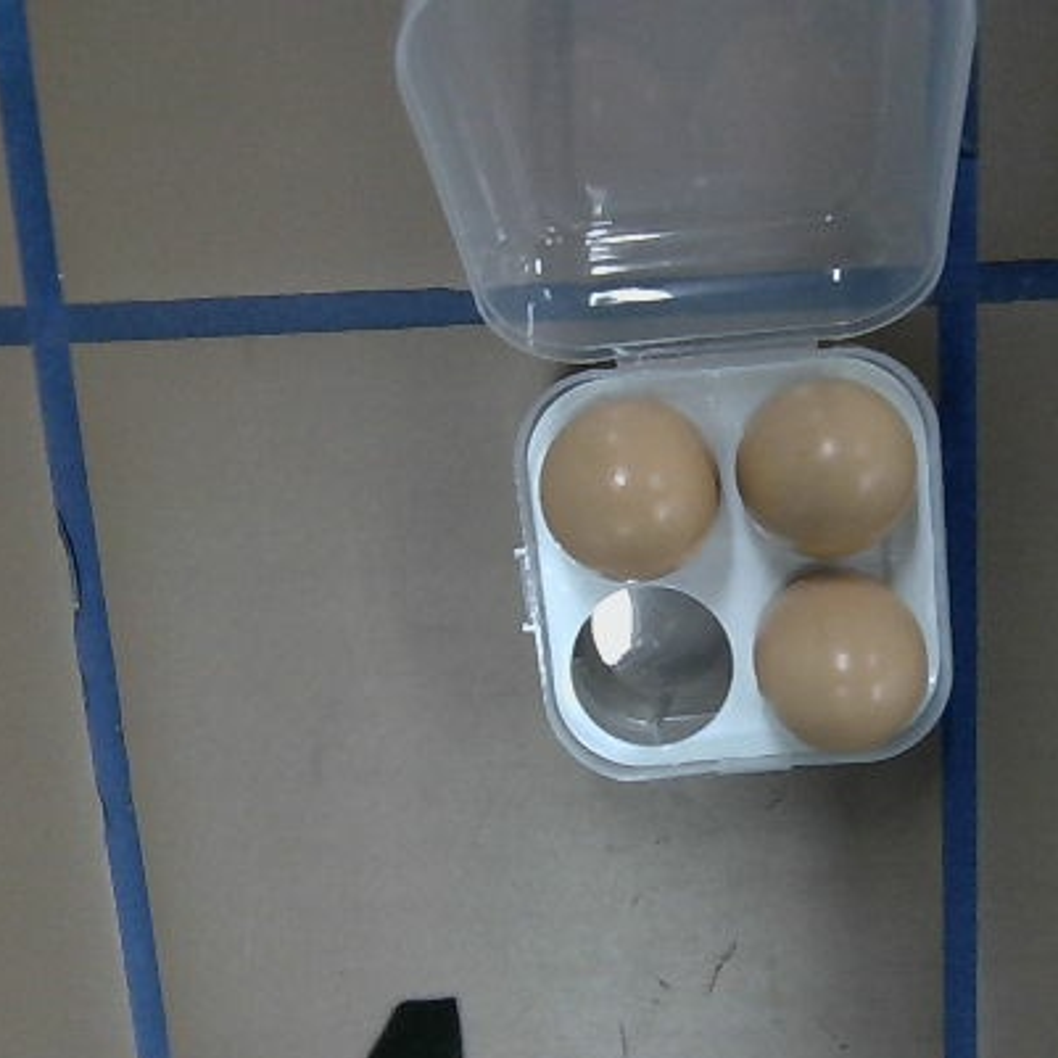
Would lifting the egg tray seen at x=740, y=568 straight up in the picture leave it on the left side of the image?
no
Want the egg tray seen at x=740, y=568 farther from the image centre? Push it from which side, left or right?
left
